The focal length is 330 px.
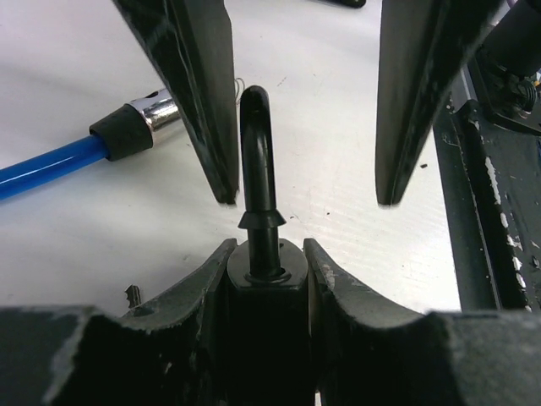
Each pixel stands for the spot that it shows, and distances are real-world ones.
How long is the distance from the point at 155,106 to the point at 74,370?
15.4 centimetres

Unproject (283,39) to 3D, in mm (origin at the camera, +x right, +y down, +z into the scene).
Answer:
(7, -138, 278)

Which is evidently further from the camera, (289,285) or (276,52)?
(276,52)

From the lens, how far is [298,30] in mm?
293

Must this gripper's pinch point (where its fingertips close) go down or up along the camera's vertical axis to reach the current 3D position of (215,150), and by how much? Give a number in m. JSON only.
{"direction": "up", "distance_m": 0.033}

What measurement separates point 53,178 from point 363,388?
6.04 inches

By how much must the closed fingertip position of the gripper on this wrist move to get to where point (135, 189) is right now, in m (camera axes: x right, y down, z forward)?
(-0.068, -0.026, 0.017)

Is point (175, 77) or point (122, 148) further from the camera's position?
point (122, 148)

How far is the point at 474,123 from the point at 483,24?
270 millimetres

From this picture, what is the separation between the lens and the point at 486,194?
0.829 ft

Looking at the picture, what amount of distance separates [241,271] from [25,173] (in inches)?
4.42

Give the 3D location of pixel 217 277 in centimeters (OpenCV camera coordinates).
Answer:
(-1.7, 2.3, 9.9)

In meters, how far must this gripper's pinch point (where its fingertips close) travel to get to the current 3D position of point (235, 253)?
0.042

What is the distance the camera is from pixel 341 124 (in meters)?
0.239

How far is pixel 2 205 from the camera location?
0.144m

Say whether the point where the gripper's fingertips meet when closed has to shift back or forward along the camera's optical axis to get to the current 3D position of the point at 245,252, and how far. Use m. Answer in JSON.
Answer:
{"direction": "back", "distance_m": 0.042}

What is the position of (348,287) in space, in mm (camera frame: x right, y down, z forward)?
(20, 23, 90)

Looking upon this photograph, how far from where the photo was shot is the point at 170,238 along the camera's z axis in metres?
0.157

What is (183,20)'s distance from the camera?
68 mm

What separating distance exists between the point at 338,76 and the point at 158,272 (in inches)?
8.31

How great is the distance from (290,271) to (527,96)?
13.69 inches

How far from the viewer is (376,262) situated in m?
0.184

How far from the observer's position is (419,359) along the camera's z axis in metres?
0.040

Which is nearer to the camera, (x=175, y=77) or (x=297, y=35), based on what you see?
(x=175, y=77)

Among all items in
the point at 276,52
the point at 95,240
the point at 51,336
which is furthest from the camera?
the point at 276,52

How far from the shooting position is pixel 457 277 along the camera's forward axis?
0.217 m

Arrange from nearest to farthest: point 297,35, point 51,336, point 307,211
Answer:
point 51,336 < point 307,211 < point 297,35
